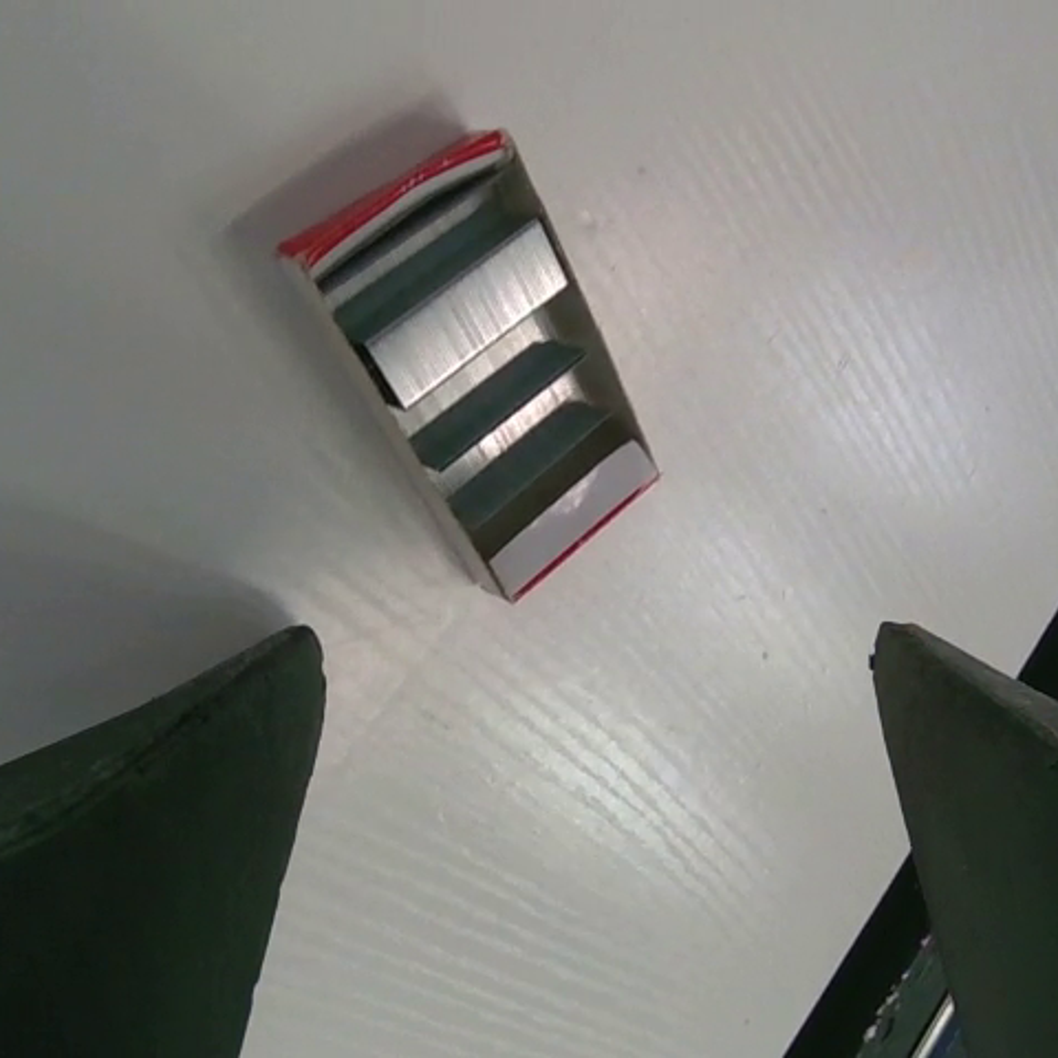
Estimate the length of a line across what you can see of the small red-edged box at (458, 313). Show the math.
True size: about 6.8 cm
Edge pixels: (387, 186), (585, 538)
Size in the image = sqrt((585 - 387)^2 + (538 - 186)^2) = 404 px
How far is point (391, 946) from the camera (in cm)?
18.1
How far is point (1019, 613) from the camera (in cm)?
30.9
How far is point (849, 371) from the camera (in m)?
0.220
